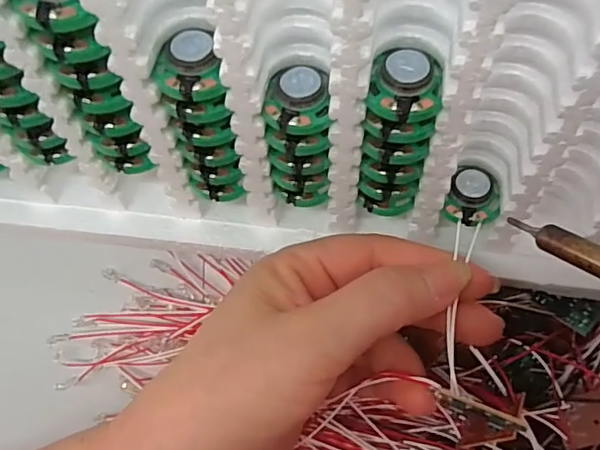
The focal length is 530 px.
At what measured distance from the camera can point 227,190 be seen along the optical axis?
0.210 metres

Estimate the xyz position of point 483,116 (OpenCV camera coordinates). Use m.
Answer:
(0.065, -0.038, 0.188)

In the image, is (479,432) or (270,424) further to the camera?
(479,432)

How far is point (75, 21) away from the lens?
152mm

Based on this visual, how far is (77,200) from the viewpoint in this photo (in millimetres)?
237

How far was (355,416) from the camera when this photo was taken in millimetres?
229

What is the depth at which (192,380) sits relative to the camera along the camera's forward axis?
16.7cm

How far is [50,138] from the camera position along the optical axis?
19.9 centimetres

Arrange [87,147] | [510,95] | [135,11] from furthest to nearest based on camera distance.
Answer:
[87,147]
[510,95]
[135,11]

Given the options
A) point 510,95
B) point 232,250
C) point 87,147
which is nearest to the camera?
point 510,95

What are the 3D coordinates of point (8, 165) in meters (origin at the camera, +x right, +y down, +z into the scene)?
(-0.116, -0.023, 0.219)

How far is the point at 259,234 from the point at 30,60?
4.08 inches

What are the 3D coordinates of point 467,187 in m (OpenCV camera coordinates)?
(0.065, -0.014, 0.203)

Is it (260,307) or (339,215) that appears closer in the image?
(260,307)

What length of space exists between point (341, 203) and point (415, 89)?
0.197 feet

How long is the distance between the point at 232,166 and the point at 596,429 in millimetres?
170

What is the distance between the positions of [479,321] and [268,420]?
0.275 ft

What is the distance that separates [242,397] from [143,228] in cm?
10.3

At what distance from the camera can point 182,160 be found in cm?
20.1

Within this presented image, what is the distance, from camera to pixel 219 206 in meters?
0.234

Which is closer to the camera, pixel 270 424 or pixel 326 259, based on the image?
pixel 270 424

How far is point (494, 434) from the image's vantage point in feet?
0.597

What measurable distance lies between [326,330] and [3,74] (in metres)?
0.129
